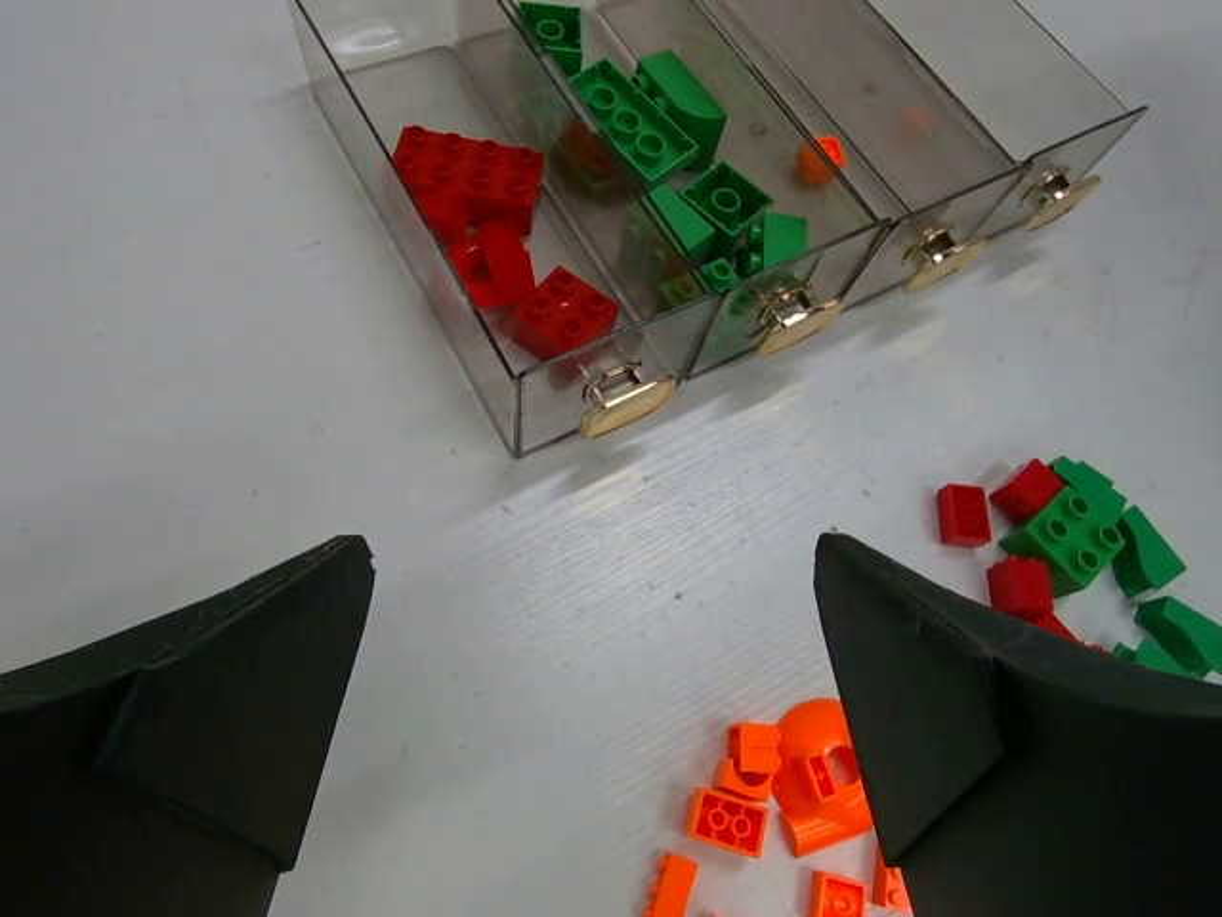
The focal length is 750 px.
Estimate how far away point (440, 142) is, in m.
0.32
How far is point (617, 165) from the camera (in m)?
0.29
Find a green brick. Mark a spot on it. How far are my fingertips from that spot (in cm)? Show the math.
Where the fingertips would meet: at (587, 550), depth ≈ 14.9 cm
Green brick: at (669, 81), depth ≈ 34.2 cm
Ahead = object depth − fingertip depth = 34.2 − 14.9 = 19.3 cm
Right of the fingertips ≈ 3.0 cm
Down from the fingertips ≈ -19.5 cm
Distance = √(ahead² + right² + down²) = √(19.3² + 3.0² + (-19.5)²) = 27.6 cm
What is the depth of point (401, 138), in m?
0.33
